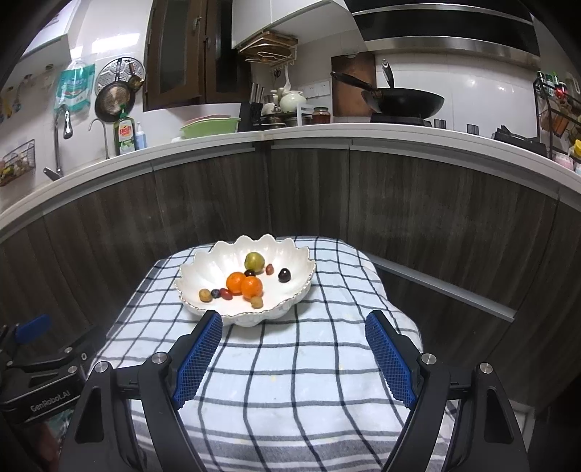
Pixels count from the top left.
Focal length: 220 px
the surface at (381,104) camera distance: 613 mm.
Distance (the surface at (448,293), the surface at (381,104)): 650 mm.
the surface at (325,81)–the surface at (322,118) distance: 268 mm.
